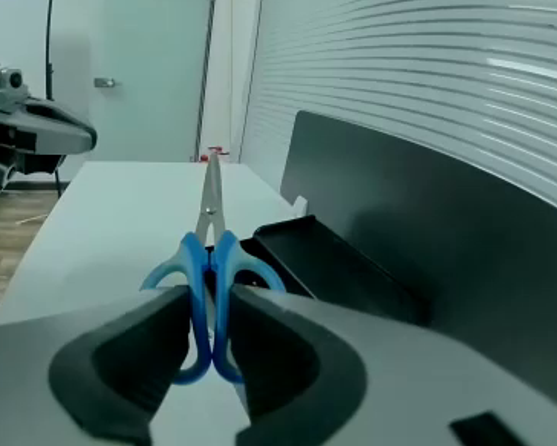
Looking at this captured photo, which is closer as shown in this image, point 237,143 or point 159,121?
point 237,143

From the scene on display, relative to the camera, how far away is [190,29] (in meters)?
1.213

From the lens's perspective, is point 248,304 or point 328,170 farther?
point 328,170

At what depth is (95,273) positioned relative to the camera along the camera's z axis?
28.2 cm

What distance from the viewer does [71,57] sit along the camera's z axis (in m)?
0.961

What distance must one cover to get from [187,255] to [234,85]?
209.6 cm

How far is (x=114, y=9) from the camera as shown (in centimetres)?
91.4

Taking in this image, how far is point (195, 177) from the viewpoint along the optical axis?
679mm

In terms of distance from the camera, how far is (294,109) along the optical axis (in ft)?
1.995

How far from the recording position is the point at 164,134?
1.569 meters

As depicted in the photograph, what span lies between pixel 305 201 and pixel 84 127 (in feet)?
1.562

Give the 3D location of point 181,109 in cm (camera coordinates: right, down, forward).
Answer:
(-72.0, -86.8, 151.7)

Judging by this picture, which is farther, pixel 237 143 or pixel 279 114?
pixel 237 143

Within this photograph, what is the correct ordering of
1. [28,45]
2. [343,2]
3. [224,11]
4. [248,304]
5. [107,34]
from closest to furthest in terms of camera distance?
1. [248,304]
2. [343,2]
3. [28,45]
4. [107,34]
5. [224,11]

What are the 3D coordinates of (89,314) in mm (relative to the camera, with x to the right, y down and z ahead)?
(-61, 35, 62)

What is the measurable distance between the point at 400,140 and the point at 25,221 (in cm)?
214.7

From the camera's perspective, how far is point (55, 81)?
0.999 m

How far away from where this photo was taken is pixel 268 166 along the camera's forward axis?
75.6cm

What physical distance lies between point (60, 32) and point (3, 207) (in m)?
1.535

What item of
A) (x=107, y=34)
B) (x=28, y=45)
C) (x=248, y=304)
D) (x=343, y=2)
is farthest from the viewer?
(x=107, y=34)

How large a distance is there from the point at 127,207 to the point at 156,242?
0.147 meters

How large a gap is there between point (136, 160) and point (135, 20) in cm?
111.8

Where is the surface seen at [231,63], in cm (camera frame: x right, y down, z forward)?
(-33.8, -136.5, 167.0)
